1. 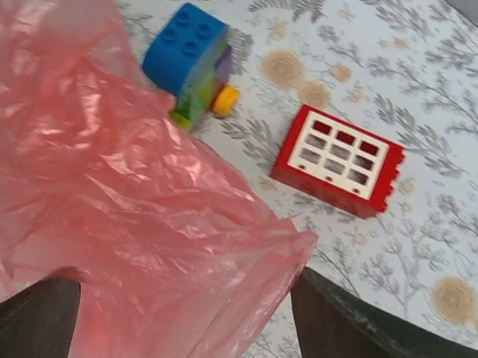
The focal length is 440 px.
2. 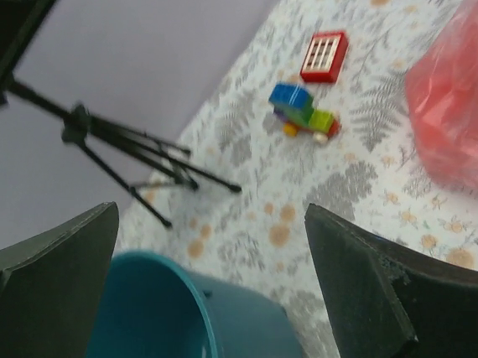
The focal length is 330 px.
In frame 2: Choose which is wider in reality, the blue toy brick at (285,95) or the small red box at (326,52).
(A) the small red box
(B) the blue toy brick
(A)
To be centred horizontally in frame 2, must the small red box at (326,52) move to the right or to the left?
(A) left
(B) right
(A)
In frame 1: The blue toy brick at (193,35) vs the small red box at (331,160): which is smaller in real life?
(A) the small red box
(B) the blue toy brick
(B)
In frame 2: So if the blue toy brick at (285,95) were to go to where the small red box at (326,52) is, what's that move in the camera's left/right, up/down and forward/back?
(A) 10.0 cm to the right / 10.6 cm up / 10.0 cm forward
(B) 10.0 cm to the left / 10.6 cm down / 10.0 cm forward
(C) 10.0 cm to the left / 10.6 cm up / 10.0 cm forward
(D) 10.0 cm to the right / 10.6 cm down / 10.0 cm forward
(A)
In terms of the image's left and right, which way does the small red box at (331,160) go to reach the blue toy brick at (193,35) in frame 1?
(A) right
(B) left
(B)
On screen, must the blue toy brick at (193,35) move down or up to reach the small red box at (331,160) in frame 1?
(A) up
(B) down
(B)
